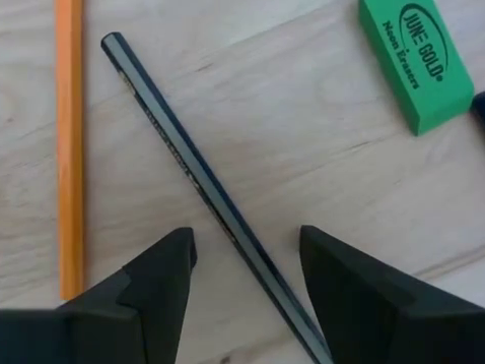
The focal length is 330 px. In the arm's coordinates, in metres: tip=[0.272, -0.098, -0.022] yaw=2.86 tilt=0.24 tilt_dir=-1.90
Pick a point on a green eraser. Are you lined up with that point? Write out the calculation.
Green eraser: pixel (417, 60)
Where the gripper would land: (247, 242)
Offset right in the picture ≈ 0.044 m
Offset up in the picture ≈ 0.054 m
Picture right, in the arm's axes = (cos(yaw), sin(yaw)) = (cos(2.86), sin(2.86)) = (-0.961, 0.278)
Picture up, in the arm's axes = (-sin(yaw), cos(yaw)) = (-0.278, -0.961)
Move = offset right × picture right + offset up × picture up = 0.044 × (-0.961, 0.278) + 0.054 × (-0.278, -0.961) = (-0.057, -0.040) m
New position = tip + move = (0.272, -0.098) + (-0.057, -0.040) = (0.215, -0.138) m
Length of the move = √((-0.057)² + (-0.040)²) = 0.070 m
Lined up (within 0.02 m)? 0.070 ≥ 0.02, so no
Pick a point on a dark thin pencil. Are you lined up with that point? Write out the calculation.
Dark thin pencil: pixel (184, 162)
Where the gripper would land: (247, 242)
Offset right in the picture ≈ -0.019 m
Offset up in the picture ≈ 0.027 m
Picture right, in the arm's axes = (cos(yaw), sin(yaw)) = (cos(2.86), sin(2.86)) = (-0.961, 0.278)
Picture up, in the arm's axes = (-sin(yaw), cos(yaw)) = (-0.278, -0.961)
Move = offset right × picture right + offset up × picture up = -0.019 × (-0.961, 0.278) + 0.027 × (-0.278, -0.961) = (0.011, -0.031) m
New position = tip + move = (0.272, -0.098) + (0.011, -0.031) = (0.283, -0.129) m
Length of the move = √(0.011² + (-0.031)²) = 0.033 m
Lined up (within 0.02 m)? 0.033 ≥ 0.02, so no
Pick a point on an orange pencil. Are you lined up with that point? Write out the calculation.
Orange pencil: pixel (70, 152)
Where the gripper would land: (247, 242)
Offset right in the picture ≈ -0.050 m
Offset up in the picture ≈ 0.030 m
Picture right, in the arm's axes = (cos(yaw), sin(yaw)) = (cos(2.86), sin(2.86)) = (-0.961, 0.278)
Picture up, in the arm's axes = (-sin(yaw), cos(yaw)) = (-0.278, -0.961)
Move = offset right × picture right + offset up × picture up = -0.050 × (-0.961, 0.278) + 0.030 × (-0.278, -0.961) = (0.040, -0.043) m
New position = tip + move = (0.272, -0.098) + (0.040, -0.043) = (0.312, -0.141) m
Length of the move = √(0.040² + (-0.043)²) = 0.059 m
Lined up (within 0.02 m)? 0.059 ≥ 0.02, so no
